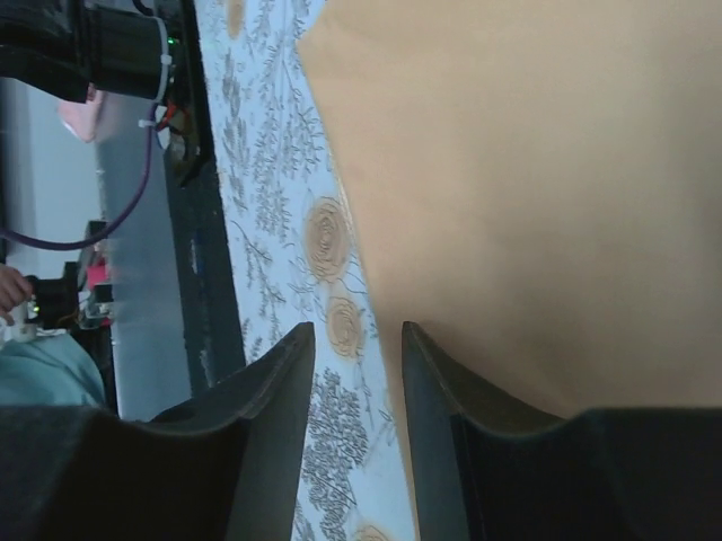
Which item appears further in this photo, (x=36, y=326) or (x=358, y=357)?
(x=36, y=326)

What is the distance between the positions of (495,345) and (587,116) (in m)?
0.066

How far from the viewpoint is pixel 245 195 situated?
276 millimetres

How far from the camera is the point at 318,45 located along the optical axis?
0.179 metres

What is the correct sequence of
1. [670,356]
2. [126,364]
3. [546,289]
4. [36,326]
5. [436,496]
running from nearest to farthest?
1. [436,496]
2. [670,356]
3. [546,289]
4. [126,364]
5. [36,326]

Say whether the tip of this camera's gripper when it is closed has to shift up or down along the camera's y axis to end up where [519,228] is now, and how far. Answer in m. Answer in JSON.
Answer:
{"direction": "up", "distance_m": 0.032}

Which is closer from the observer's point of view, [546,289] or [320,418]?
[546,289]

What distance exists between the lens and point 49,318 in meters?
0.892

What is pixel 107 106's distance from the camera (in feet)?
2.195

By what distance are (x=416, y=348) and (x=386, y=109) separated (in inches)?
3.65

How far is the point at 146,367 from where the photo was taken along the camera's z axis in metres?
0.532

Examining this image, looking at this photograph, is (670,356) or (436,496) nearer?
(436,496)

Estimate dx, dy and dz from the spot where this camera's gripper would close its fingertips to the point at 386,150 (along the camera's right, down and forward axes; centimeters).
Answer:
(1.1, -6.5, 1.5)

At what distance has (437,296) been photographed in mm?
149

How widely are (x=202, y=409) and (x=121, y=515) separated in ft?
0.134

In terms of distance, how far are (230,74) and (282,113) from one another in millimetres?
81

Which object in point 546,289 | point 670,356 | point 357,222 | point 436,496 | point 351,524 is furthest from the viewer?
point 351,524

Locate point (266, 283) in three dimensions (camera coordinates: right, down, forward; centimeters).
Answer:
(-5.5, 0.5, 25.7)

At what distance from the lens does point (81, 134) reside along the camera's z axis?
2.622 ft

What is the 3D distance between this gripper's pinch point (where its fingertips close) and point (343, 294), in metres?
0.049

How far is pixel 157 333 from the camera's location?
0.477 metres

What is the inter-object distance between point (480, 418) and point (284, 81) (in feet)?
0.693

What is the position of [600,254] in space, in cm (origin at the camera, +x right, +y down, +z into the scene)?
(5.8, -0.5, 10.7)

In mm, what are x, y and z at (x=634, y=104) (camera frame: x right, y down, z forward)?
(62, -39, 99)

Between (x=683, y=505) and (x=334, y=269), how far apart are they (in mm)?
177

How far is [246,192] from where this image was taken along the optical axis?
274 millimetres

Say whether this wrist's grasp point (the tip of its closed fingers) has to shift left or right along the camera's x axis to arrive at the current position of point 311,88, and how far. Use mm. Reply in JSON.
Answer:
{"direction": "left", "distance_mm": 20}
